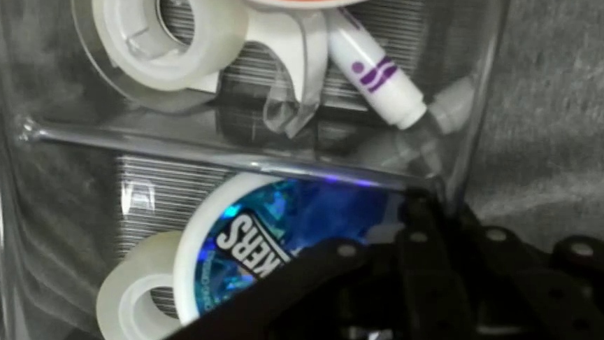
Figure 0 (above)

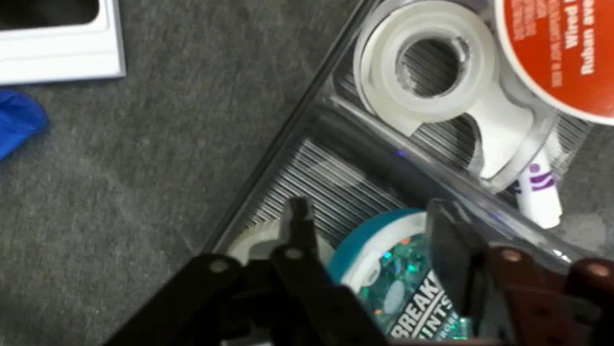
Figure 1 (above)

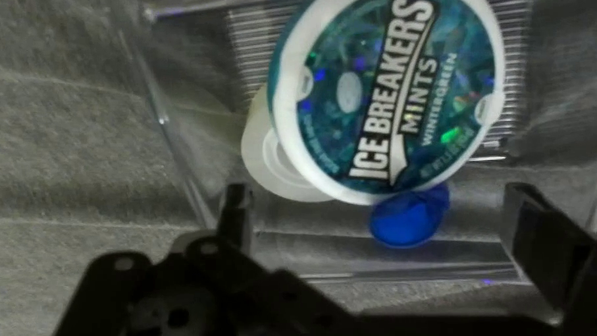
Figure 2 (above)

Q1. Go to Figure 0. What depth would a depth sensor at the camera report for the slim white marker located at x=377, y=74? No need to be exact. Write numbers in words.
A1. One hundred sixty-seven millimetres

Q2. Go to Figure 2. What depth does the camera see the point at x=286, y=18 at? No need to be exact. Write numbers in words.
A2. One hundred seventy-nine millimetres

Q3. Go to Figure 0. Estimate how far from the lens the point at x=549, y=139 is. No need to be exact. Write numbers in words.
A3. One hundred ninety-five millimetres

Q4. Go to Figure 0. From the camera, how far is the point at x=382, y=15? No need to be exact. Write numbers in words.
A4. One hundred eighty millimetres

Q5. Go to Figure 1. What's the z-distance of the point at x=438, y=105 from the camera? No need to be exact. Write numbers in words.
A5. Two hundred seventeen millimetres

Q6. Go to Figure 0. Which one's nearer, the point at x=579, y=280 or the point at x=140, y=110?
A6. The point at x=579, y=280

